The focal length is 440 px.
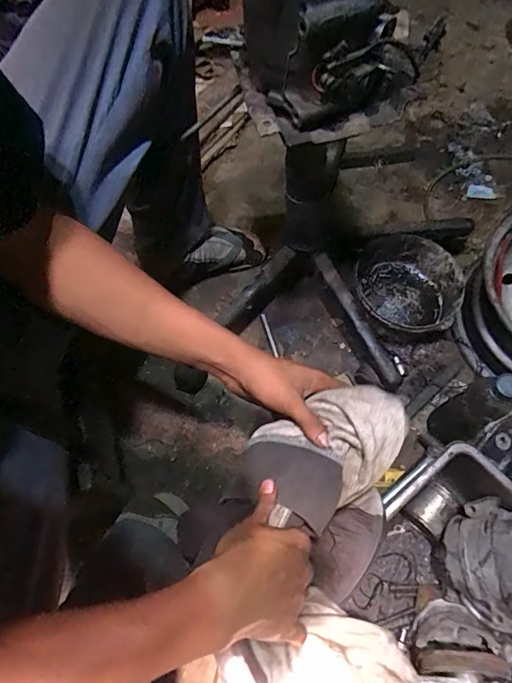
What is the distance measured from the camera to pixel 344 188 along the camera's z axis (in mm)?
941

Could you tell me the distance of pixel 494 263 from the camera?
0.745 metres

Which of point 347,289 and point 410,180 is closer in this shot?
point 347,289

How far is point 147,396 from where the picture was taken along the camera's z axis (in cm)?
78.9

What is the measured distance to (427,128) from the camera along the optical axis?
103.1 centimetres

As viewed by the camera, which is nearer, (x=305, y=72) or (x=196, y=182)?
(x=305, y=72)

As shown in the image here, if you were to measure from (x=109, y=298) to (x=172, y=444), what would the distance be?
0.403m

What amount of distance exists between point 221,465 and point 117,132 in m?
0.521

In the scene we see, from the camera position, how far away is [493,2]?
120.6cm

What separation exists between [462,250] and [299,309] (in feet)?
1.194

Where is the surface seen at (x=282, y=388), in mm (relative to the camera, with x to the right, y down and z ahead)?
(27, 47, 442)

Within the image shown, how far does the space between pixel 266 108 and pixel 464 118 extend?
29.69 inches

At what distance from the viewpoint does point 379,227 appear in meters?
0.889

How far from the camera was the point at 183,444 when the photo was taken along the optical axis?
0.768m

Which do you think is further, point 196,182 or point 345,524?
point 196,182

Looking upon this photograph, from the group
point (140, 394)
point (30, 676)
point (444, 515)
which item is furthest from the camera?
point (140, 394)

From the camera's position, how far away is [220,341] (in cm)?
45.5

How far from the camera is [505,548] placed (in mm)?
512

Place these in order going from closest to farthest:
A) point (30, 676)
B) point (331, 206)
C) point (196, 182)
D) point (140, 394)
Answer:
1. point (30, 676)
2. point (196, 182)
3. point (140, 394)
4. point (331, 206)

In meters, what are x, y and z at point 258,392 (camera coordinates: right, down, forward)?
(0.003, 0.053, 0.450)

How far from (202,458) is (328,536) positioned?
27.4 cm

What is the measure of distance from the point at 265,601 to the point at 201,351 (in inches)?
9.16

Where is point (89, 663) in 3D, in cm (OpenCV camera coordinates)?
(-10.4, 19.9, 26.9)
